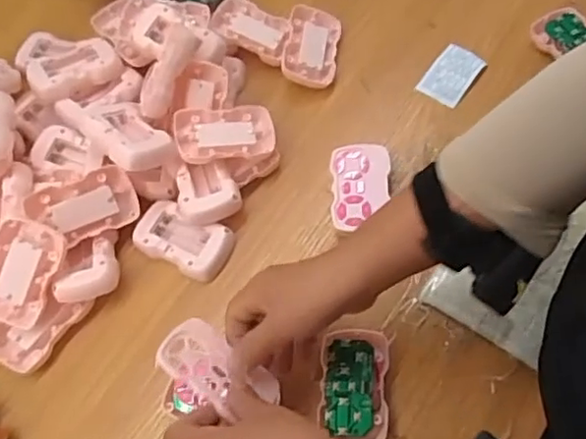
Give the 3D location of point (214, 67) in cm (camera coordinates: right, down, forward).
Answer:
(-7.5, -14.9, 60.7)

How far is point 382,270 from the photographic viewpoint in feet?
1.338

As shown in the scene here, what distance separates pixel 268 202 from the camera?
0.609m

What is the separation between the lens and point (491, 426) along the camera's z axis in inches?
19.09

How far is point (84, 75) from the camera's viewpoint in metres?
0.655

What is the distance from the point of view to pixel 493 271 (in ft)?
1.333

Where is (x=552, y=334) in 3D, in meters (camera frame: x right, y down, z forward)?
(0.182, 0.081, 0.415)

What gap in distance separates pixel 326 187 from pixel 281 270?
162 mm

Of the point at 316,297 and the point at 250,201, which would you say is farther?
the point at 250,201

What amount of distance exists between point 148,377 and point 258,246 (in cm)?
15.0

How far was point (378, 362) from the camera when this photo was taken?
20.20 inches

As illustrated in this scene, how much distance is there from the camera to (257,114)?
61.7 centimetres

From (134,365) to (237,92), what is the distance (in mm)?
303

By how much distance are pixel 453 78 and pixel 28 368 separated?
0.498 metres

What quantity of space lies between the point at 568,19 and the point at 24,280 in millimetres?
595

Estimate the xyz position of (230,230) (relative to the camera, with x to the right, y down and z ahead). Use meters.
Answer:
(-0.059, 0.010, 0.595)

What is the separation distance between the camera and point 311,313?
419 millimetres

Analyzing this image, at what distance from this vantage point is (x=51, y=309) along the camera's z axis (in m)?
0.576

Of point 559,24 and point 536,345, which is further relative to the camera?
point 559,24

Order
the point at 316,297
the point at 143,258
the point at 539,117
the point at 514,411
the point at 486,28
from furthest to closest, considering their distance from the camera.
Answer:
the point at 486,28, the point at 143,258, the point at 514,411, the point at 316,297, the point at 539,117

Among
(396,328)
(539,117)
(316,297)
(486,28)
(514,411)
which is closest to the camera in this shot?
(539,117)

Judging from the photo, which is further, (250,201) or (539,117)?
(250,201)

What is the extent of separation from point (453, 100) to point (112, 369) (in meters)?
0.423
